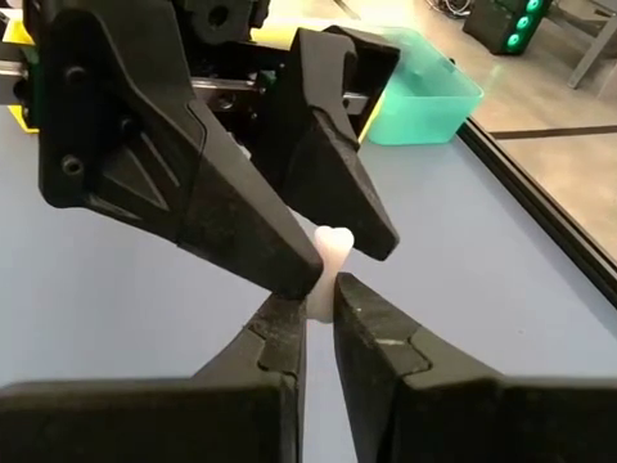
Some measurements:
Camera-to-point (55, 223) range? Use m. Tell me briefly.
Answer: Roughly 0.33 m from the viewpoint.
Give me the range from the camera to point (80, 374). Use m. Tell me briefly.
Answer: Approximately 0.26 m.
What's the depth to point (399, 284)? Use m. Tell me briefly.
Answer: Roughly 0.36 m.
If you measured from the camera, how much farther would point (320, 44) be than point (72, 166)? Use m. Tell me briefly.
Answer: Point (320, 44) sits 0.04 m further back.
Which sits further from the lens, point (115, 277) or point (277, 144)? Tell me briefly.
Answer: Point (115, 277) is more distant.
